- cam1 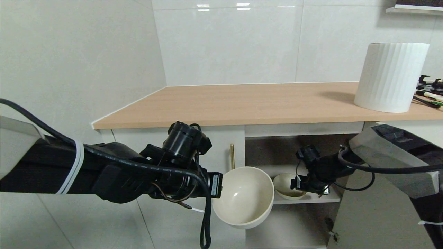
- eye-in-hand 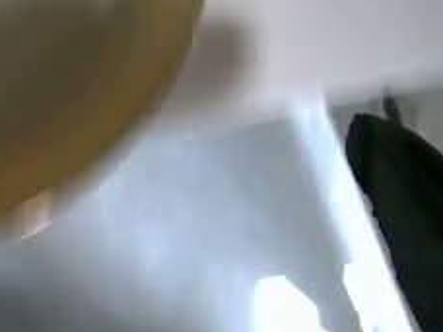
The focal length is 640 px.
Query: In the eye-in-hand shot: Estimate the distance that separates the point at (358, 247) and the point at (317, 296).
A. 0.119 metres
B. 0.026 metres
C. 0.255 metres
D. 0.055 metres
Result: D
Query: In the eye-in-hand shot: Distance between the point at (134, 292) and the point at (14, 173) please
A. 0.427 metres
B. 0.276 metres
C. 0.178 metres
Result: A
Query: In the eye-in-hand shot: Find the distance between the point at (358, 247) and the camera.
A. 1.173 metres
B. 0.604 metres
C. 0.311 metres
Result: B
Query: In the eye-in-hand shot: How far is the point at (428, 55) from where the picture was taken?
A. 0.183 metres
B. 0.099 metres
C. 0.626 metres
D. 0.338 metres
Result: A
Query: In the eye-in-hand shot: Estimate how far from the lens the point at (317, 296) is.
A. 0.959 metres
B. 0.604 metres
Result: B
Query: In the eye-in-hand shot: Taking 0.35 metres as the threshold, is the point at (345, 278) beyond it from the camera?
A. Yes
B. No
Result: A
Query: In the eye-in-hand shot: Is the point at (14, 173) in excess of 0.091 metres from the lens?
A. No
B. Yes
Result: B
